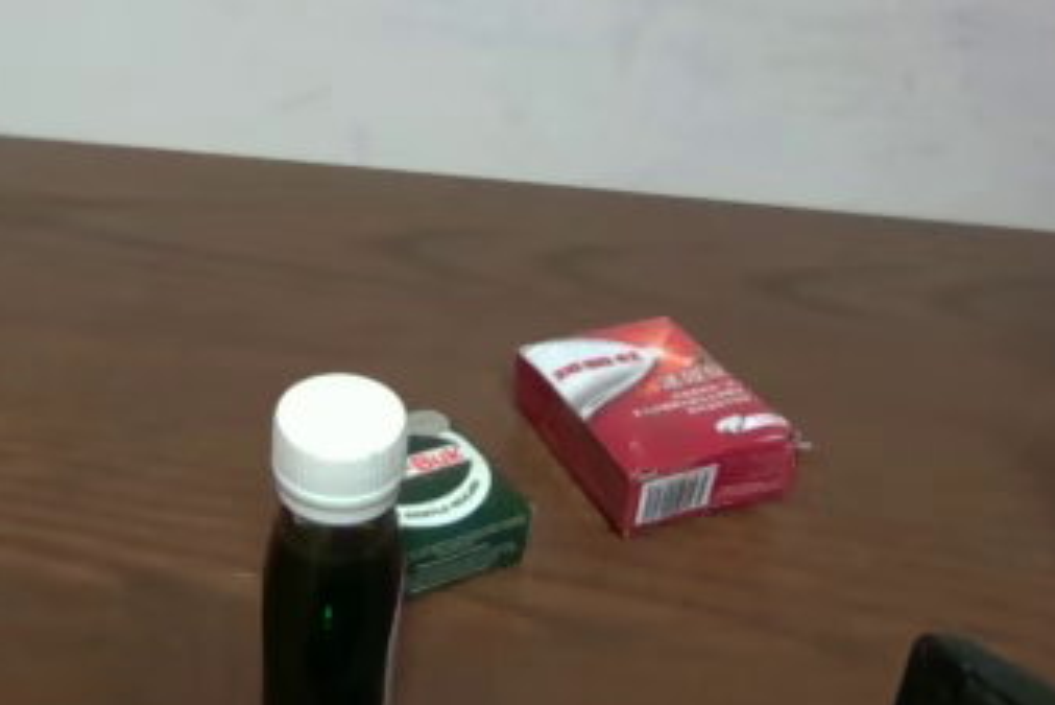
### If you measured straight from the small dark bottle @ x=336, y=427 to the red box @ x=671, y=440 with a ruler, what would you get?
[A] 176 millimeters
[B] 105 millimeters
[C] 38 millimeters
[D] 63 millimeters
A

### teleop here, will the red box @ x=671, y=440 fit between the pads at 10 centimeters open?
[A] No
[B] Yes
B

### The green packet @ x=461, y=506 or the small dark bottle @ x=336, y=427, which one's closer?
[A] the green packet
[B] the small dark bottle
B

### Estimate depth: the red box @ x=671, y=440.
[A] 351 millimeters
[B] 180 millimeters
A

